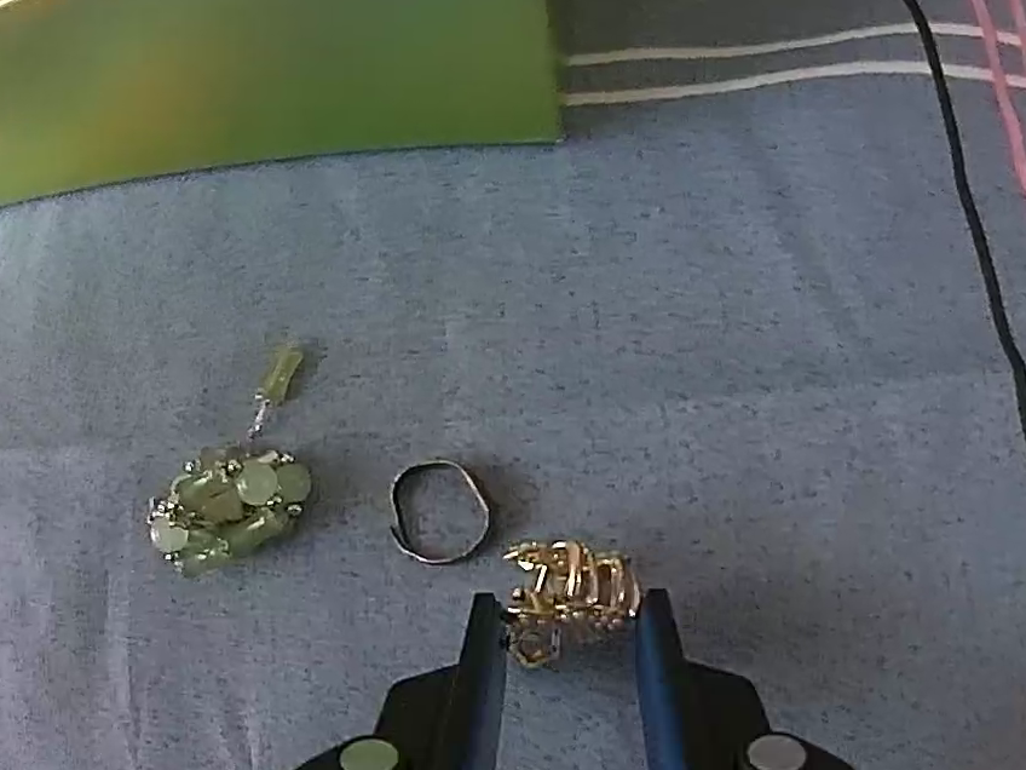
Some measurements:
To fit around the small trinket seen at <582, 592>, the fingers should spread 22 mm.
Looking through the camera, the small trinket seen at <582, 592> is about 118 mm away.
